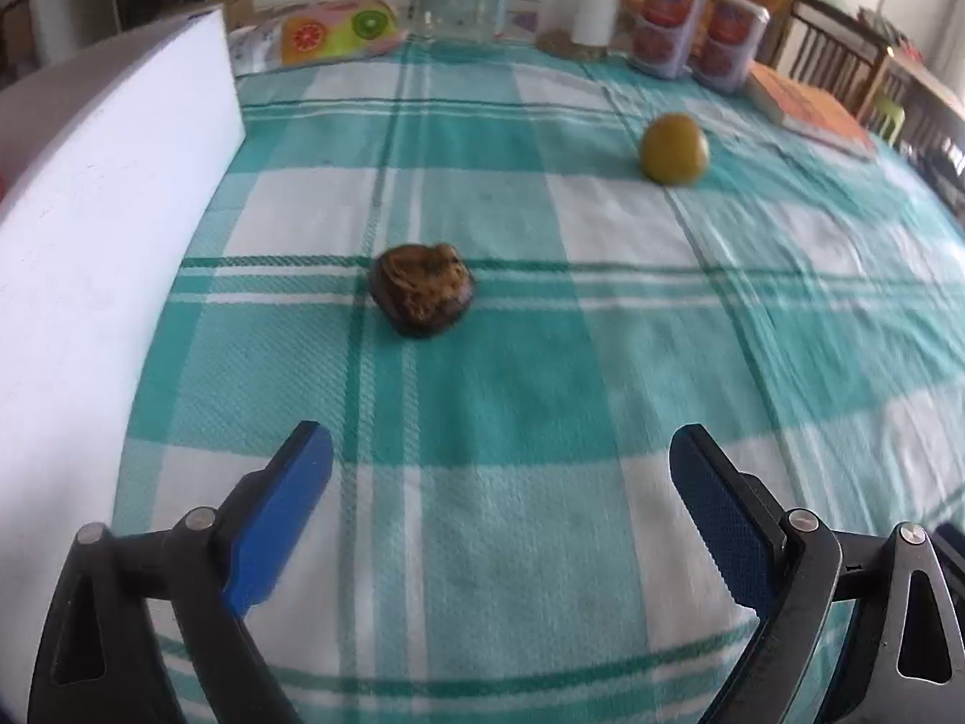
If two balls were rolled at equal speed straight from the camera, one to the yellow fruit seen at (672,154) and one to the book, which object would be hit later, the book or the yellow fruit seen at (672,154)?
The book
If a strip of tape covers one side edge of the picture far enough to hide the dark brown wrinkled fruit seen at (422,286) but not the book, which edge is it on: right or left?
Left
If the dark brown wrinkled fruit seen at (422,286) is towed to the right on screen, is it being pulled toward the book?
Yes
With a dark bar growing down from the image's top, would the dark brown wrinkled fruit seen at (422,286) stay uncovered longer than the yellow fruit seen at (672,154)?
Yes
In top-left-origin pixel coordinates, would checking whether the y of the yellow fruit seen at (672,154) is below the y of the dark brown wrinkled fruit seen at (422,286) numerically return true?
Yes
If a ripple spread out evenly in all directions from the camera, which object would it pass second, the book or the yellow fruit seen at (672,154)?
The book
